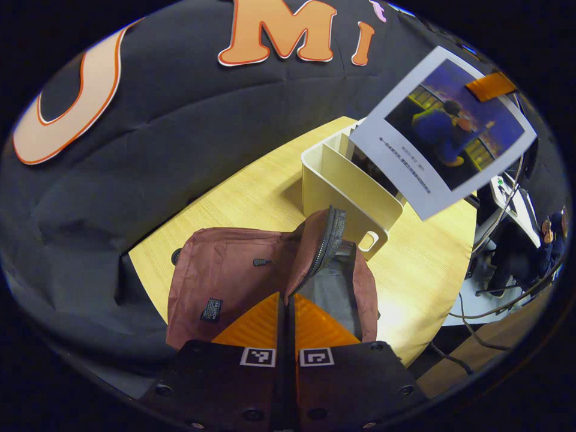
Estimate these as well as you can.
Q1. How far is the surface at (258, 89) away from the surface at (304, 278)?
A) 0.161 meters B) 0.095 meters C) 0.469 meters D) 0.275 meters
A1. C

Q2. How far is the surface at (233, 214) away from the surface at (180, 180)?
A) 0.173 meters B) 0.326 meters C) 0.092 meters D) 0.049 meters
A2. A

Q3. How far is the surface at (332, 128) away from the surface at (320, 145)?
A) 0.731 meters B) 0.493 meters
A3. B

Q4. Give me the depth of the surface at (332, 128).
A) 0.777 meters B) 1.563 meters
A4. A

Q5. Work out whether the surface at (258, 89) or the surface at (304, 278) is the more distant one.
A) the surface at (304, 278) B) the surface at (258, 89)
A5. B

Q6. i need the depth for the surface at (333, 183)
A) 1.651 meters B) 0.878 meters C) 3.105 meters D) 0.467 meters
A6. D

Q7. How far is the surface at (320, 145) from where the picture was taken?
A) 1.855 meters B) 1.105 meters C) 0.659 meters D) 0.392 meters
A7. D

